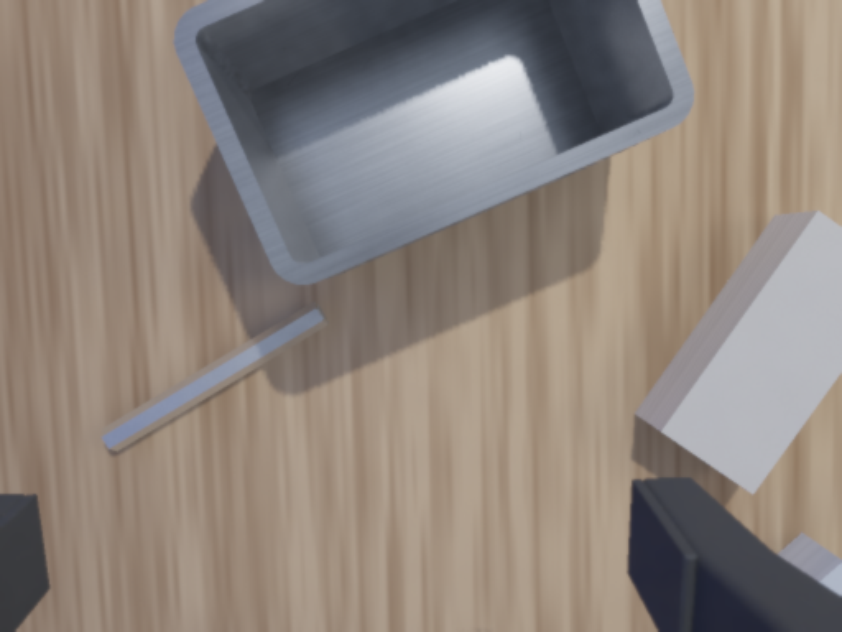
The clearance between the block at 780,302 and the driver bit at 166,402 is 3.8 inches.
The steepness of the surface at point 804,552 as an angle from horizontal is 90°.
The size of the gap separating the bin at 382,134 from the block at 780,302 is 2.0 inches.
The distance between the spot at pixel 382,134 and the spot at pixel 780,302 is 4.7 inches.
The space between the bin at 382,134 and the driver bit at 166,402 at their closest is 0.3 inches.
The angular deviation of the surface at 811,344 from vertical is 90°.
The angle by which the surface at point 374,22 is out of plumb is 0°.
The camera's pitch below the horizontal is 85°.
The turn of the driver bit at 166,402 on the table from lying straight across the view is 31°.
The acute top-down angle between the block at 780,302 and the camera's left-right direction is 56°.
